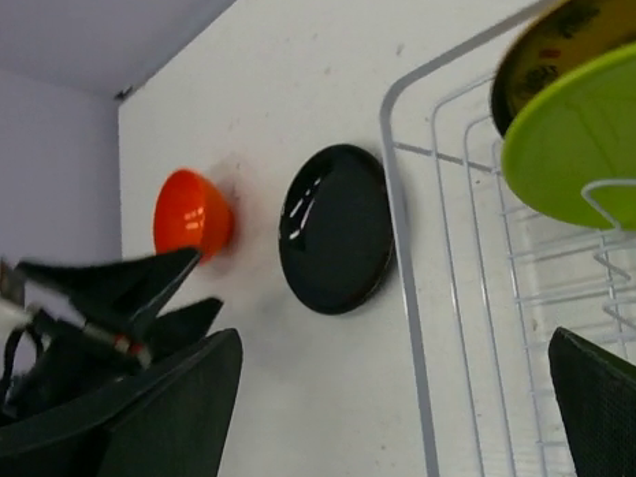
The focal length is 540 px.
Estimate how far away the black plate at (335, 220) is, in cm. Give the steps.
Physical span: about 14.8 cm
Opposite edges: (336, 145), (336, 313)
Span in the image = 313 - 145 = 168 px
Distance from the camera = focal length * physical span / span in the image = 540 * 14.8 / 168 = 47.6 cm
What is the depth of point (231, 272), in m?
0.597
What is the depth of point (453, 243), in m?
0.408
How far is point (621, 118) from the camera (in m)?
0.222
